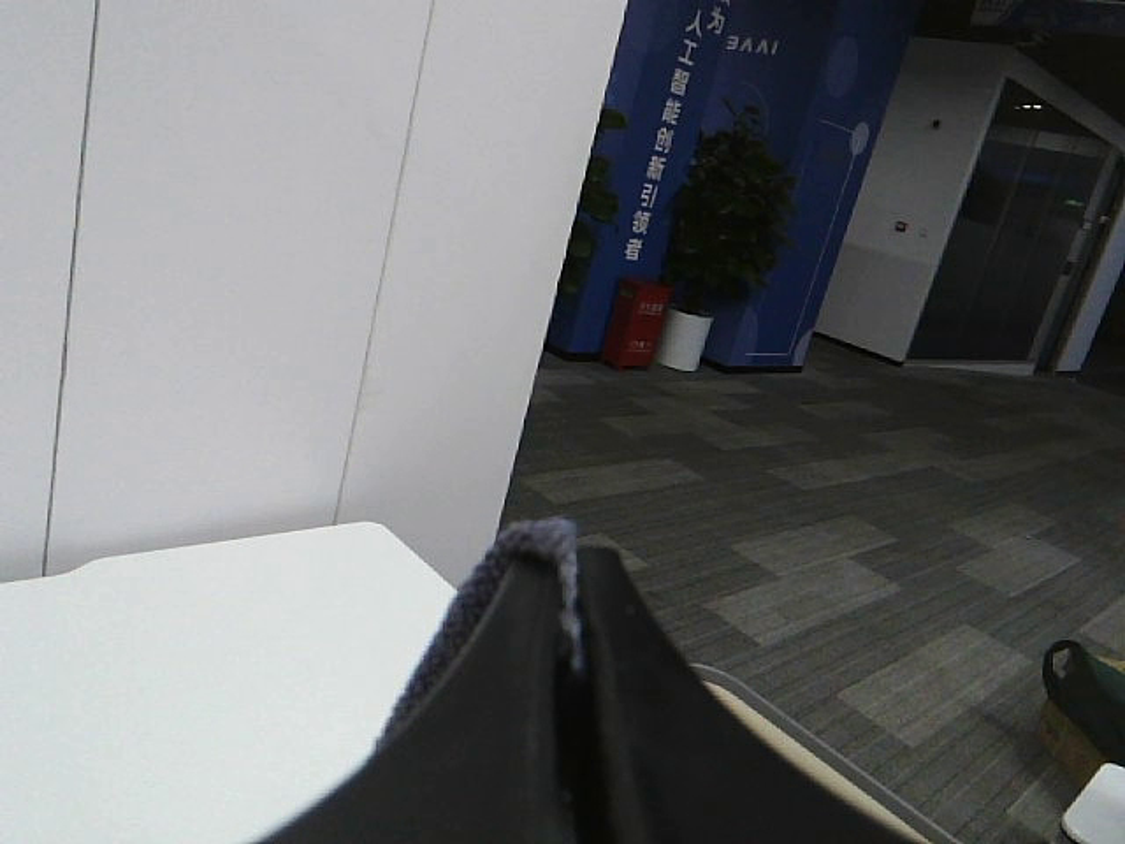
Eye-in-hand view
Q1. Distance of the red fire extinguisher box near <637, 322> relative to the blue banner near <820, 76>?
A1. 2111 mm

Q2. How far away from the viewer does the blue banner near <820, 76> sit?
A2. 5929 mm

